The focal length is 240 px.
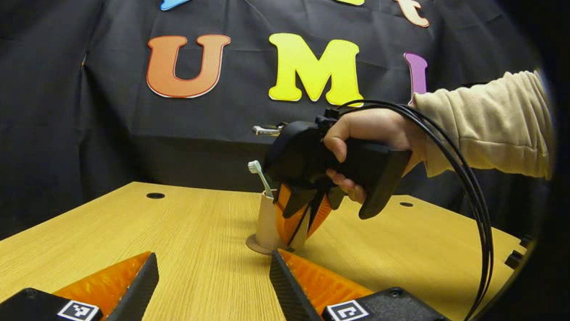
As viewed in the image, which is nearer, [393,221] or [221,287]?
[221,287]

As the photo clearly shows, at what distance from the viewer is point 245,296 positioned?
0.22m

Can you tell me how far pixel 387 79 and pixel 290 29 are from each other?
0.42 metres

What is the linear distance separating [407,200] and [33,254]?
1037 millimetres

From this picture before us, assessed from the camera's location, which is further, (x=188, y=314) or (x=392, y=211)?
(x=392, y=211)

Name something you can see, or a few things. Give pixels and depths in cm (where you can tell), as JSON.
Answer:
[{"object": "beige cup", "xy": [269, 223], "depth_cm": 34.3}, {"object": "toothbrush", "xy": [256, 170]}, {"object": "wooden table", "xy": [192, 316], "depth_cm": 16.4}, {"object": "round brown coaster", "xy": [254, 247], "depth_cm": 34.5}, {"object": "black cable", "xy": [475, 200]}]

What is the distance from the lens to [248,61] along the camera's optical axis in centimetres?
70.0

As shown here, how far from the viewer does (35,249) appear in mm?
148

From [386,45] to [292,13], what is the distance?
1.348 feet

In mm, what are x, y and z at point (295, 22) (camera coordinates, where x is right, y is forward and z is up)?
(80, 731, 581)

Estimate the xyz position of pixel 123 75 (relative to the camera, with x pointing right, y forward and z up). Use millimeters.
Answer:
(-499, 569, 327)

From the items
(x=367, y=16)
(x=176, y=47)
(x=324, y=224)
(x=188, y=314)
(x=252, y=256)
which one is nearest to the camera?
(x=188, y=314)

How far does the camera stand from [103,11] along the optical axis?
0.50 m

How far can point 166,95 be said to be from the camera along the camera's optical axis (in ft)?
2.06

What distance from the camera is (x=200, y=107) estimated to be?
661 mm

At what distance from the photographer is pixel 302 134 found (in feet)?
0.78

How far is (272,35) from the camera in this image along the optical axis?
71.1 centimetres

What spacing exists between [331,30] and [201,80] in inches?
22.04
